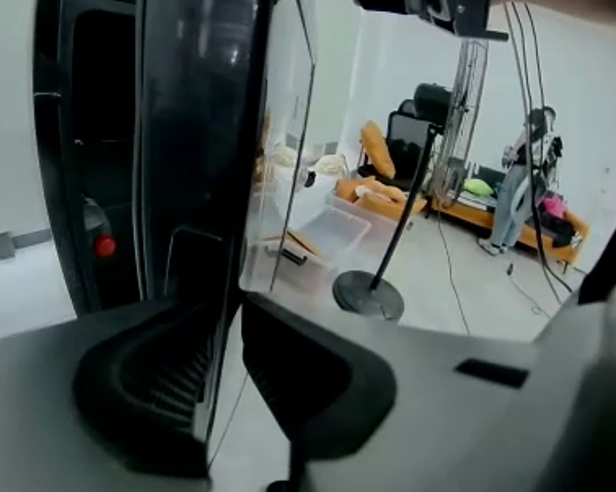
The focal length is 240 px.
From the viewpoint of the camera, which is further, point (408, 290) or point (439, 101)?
point (408, 290)

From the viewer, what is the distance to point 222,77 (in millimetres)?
63

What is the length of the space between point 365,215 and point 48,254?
1727 millimetres

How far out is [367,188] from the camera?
1821 millimetres

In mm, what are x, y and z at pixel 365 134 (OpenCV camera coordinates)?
(524, -899, 1977)

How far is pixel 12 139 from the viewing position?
0.983 feet

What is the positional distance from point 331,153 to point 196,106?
246.1 cm

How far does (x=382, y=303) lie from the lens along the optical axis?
137.7cm

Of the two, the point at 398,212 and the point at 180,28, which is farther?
the point at 398,212

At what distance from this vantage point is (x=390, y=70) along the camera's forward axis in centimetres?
201.3

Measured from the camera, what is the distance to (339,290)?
1375mm

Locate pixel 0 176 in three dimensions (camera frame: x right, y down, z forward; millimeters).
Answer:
(-823, -127, 320)

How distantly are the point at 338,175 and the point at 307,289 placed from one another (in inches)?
44.43

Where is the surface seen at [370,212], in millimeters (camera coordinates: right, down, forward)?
(423, -212, 1701)

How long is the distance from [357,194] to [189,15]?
1.89 meters

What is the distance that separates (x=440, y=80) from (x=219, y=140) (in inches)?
110.11

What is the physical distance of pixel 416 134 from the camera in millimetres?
2226

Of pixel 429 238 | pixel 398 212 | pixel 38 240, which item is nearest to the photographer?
pixel 38 240

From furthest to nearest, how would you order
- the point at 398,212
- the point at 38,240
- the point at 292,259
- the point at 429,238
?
the point at 429,238 > the point at 398,212 > the point at 292,259 > the point at 38,240

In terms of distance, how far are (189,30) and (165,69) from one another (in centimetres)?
1.6

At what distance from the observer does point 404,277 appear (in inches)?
65.97

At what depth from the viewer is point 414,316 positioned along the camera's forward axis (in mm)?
1429

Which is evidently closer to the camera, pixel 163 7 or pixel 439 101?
pixel 163 7
